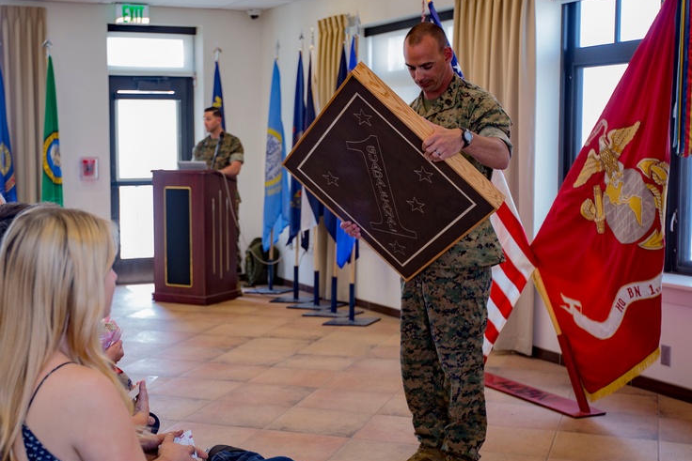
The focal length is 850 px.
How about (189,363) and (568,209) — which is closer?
(568,209)

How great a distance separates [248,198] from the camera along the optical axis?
9.16 meters

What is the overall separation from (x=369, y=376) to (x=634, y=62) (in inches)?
92.0

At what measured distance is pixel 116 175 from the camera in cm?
890

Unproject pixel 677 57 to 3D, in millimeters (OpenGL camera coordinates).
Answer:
(1543, 806, -4020)

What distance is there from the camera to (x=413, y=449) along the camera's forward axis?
3884 mm

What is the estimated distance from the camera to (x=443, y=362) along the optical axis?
10.5 feet

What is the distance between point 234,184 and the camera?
25.9 ft

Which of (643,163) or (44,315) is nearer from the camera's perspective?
(44,315)

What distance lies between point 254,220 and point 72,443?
7.71 meters

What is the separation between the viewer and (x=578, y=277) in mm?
4406

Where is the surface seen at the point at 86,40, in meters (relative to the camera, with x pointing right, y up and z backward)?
(-2.58, 1.89, -8.43)

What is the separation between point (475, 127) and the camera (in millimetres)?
3067

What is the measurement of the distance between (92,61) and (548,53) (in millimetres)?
4869

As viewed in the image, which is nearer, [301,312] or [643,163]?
[643,163]

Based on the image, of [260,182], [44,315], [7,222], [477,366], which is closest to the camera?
[44,315]

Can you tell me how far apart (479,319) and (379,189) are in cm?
61

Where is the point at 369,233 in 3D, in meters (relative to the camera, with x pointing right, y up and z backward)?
(0.09, -0.01, -3.21)

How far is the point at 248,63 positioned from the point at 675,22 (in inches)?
224

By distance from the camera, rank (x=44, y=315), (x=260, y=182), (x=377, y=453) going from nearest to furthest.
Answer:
(x=44, y=315) < (x=377, y=453) < (x=260, y=182)

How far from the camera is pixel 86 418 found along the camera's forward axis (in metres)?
1.52

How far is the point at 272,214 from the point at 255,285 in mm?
1140

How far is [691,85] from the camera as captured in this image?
395cm
